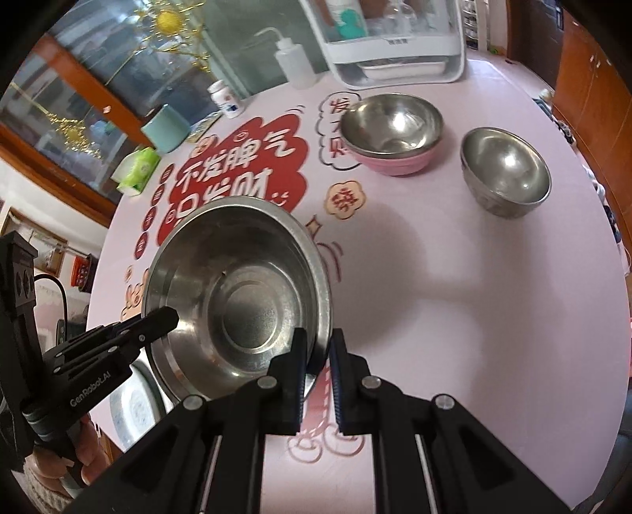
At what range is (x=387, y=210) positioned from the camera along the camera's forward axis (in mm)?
262

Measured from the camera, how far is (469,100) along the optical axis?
275mm

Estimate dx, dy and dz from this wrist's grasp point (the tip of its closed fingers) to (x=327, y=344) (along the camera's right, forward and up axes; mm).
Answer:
(4, -18, 2)

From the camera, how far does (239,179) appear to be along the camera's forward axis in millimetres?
368

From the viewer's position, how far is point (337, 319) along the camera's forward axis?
0.24 m

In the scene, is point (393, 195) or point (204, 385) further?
point (393, 195)

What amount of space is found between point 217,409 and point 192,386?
0.360 feet

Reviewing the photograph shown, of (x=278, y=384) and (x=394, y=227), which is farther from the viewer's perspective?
(x=394, y=227)

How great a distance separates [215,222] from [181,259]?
0.144ft

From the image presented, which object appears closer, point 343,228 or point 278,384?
point 278,384

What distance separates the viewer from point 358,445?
7.52 inches

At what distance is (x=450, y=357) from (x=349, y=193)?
22.0 cm

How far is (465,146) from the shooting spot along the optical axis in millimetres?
195

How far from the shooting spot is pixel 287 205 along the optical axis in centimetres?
31.2

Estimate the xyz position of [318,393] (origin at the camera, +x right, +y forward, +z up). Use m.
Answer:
(0.001, 0.222, -0.123)

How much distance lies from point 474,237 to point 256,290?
225 mm

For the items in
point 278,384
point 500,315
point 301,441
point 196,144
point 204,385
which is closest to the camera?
point 278,384

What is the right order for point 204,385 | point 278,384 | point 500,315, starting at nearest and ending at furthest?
point 278,384
point 204,385
point 500,315

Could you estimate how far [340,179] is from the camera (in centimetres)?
29.8

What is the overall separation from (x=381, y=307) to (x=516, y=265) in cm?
16.0

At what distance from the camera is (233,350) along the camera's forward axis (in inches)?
6.87

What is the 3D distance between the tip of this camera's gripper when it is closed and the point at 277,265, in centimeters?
6.7

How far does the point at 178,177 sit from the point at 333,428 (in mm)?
563

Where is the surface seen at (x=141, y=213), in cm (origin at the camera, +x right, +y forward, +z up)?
(-44.1, 47.7, 14.7)

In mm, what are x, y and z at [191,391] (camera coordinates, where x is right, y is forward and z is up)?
(-93, 147, -89)

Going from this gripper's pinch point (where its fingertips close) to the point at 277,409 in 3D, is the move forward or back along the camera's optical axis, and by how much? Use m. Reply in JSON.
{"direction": "back", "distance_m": 0.060}

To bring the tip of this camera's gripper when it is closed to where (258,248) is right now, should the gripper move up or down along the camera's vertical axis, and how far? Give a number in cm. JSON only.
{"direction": "up", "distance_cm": 5.3}
